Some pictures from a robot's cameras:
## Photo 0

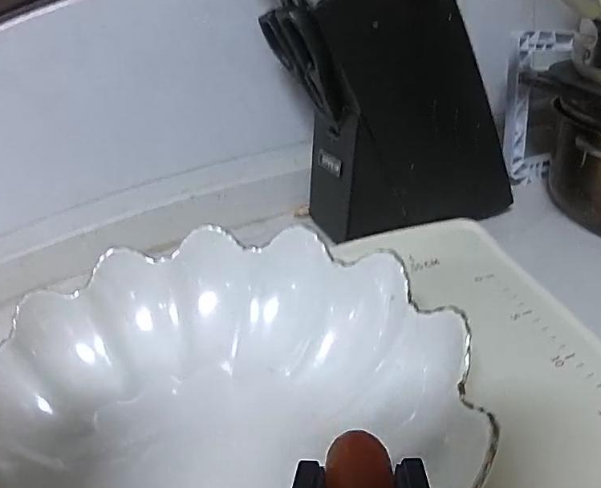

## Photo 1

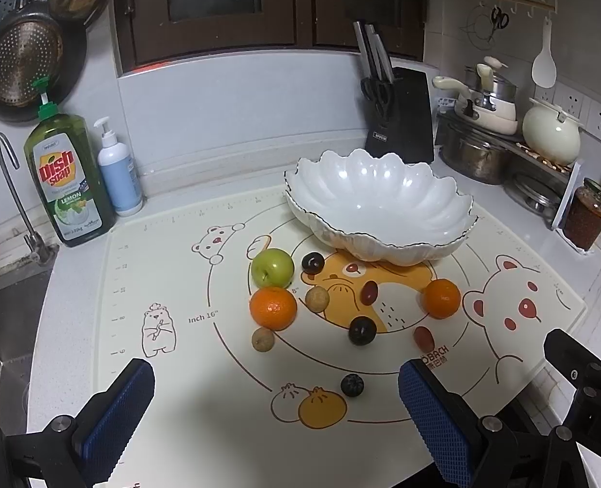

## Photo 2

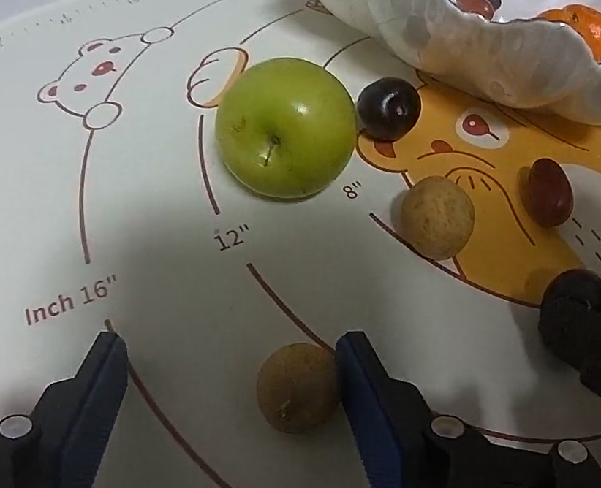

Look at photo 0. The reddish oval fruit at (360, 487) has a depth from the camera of 107 millimetres.
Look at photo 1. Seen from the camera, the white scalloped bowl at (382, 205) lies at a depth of 496 millimetres.
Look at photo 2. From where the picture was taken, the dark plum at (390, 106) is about 173 millimetres away.
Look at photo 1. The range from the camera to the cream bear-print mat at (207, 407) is 225 millimetres.
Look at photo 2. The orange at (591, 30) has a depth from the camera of 219 millimetres.
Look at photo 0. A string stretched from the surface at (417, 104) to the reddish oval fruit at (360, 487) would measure 305 millimetres.
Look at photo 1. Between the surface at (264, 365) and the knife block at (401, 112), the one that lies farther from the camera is the knife block at (401, 112).
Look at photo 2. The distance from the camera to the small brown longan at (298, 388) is 105 millimetres.
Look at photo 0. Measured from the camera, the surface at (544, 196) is 470 millimetres away.
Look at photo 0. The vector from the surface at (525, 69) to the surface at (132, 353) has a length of 422 millimetres.
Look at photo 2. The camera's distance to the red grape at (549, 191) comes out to 161 millimetres.
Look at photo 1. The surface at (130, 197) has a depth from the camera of 464 millimetres.
